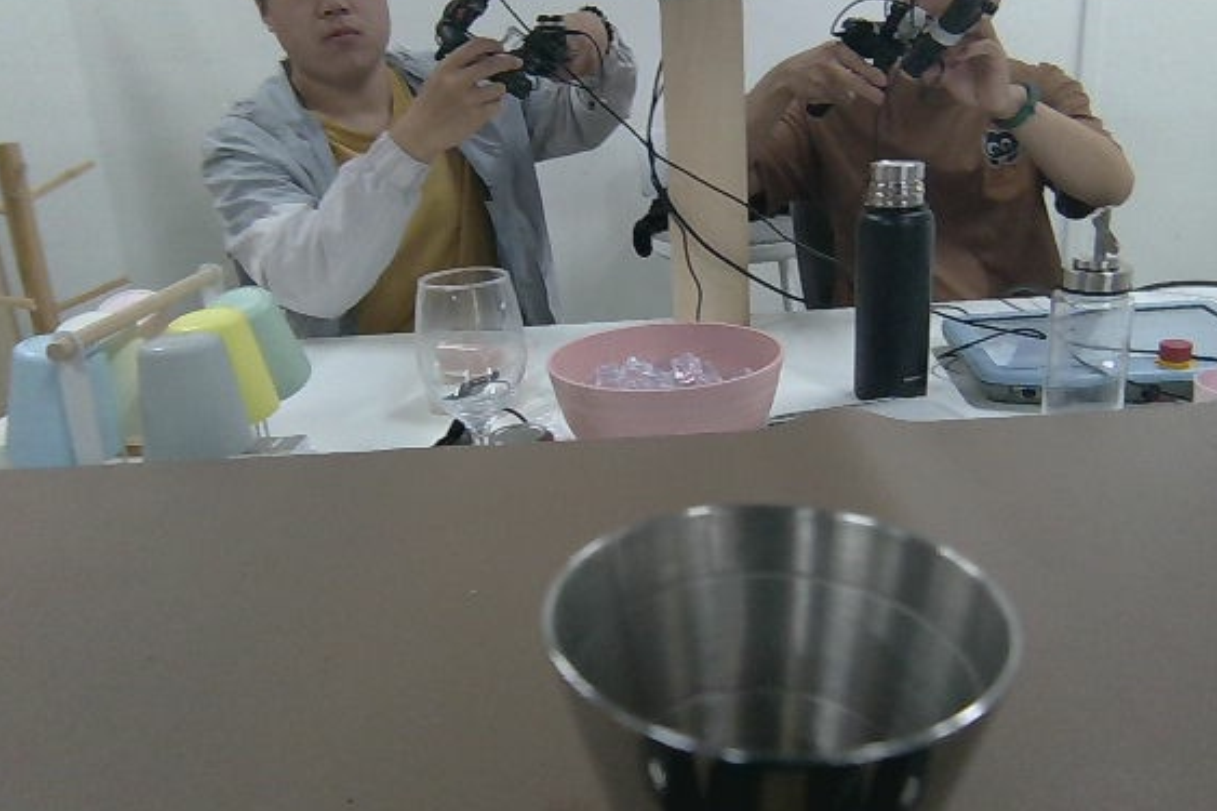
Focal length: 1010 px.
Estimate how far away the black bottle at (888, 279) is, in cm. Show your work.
Real size ~ 6.9 cm
Opposite edges: (854, 278), (930, 281)
Size in pixels = sqrt((930 - 854)**2 + (281 - 278)**2) = 76 px
Depth = focal length * real size / size in pixels = 1010 * 6.9 / 76 = 91.7 cm
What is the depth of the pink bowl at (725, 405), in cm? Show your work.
Real size ~ 17.7 cm
Opposite edges: (552, 384), (779, 373)
Size in pixels = sqrt((779 - 552)**2 + (384 - 373)**2) = 227 px
Depth = focal length * real size / size in pixels = 1010 * 17.7 / 227 = 78.8 cm
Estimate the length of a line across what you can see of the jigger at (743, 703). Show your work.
Real size ~ 8.3 cm
Opposite edges: (571, 703), (997, 703)
Size in pixels = 997 - 571 = 426 px
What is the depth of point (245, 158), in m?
1.258
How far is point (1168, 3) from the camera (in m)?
2.378
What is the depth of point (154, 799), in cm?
34.1
